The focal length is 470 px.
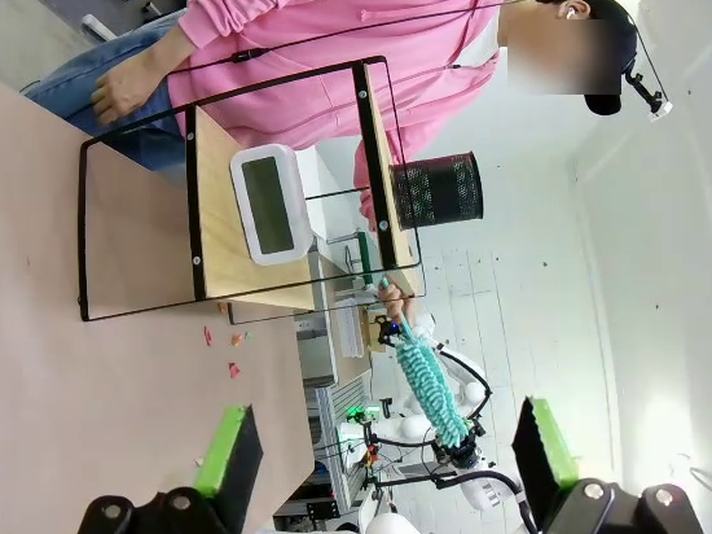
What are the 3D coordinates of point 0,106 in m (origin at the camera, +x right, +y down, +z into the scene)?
(-0.355, -0.165, 0.352)

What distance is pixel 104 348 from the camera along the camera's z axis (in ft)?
1.568

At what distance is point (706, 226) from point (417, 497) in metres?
3.430

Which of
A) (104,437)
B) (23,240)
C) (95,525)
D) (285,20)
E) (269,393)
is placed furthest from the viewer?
(269,393)

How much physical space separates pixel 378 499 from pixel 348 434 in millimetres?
800

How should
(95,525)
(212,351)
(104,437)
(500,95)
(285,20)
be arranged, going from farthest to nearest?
1. (500,95)
2. (212,351)
3. (285,20)
4. (104,437)
5. (95,525)

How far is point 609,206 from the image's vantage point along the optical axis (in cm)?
352.3

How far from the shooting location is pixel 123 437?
1.553 feet

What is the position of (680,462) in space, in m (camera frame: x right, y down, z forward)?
(2.165, 1.279, 2.398)

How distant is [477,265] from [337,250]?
2.059 m

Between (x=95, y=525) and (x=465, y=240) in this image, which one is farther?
(x=465, y=240)

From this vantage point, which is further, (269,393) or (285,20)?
(269,393)

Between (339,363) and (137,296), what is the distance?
184.1 centimetres

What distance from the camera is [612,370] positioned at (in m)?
3.776

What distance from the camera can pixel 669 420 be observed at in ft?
8.584

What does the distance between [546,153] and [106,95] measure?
4253 mm

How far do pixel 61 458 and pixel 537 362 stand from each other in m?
4.306

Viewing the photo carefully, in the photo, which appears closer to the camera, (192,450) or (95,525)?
(95,525)

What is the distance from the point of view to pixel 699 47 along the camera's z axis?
5.805 ft

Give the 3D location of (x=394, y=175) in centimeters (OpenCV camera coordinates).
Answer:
(3.8, -9.3, 46.5)

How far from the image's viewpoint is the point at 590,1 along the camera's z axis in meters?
0.611

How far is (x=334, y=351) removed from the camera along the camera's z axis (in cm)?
226.9

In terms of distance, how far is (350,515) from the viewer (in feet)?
7.300
